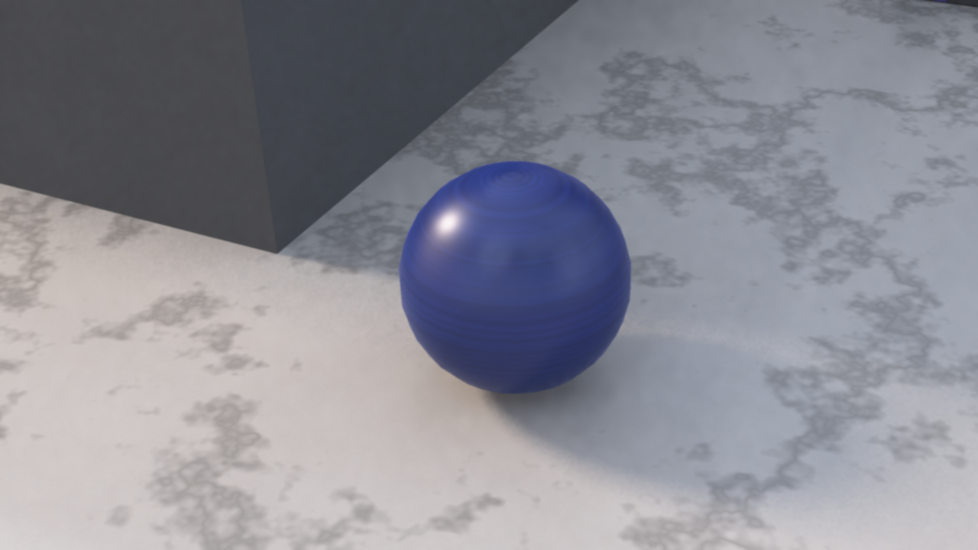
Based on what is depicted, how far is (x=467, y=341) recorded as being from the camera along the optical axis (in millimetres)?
238

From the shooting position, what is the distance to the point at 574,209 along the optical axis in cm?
23.9

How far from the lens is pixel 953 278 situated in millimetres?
287

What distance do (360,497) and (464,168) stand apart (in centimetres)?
12.0

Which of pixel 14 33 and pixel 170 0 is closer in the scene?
pixel 170 0

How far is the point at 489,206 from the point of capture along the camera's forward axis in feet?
0.778

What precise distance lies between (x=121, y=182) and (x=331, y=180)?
1.91 inches

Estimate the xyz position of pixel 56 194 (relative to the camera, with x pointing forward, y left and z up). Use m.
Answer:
(0.332, 0.104, 0.019)

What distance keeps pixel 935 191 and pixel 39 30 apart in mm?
206

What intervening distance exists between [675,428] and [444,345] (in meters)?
0.045

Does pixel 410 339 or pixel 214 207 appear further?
pixel 214 207

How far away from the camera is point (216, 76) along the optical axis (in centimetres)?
28.7

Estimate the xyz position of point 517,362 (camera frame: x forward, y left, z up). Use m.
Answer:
(0.239, -0.005, -0.015)

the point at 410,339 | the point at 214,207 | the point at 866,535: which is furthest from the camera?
the point at 214,207

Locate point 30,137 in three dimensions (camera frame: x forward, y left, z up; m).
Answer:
(0.325, 0.108, 0.033)

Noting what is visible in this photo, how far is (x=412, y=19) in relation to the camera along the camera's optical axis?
33.7 cm

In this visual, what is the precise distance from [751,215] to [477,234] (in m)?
0.099

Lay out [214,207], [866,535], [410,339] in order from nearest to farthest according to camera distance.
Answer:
[866,535]
[410,339]
[214,207]

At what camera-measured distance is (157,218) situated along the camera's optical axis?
31.9 centimetres

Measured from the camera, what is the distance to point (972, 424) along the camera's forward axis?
247 mm

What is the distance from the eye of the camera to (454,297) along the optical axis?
0.236 m

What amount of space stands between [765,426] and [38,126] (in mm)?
183
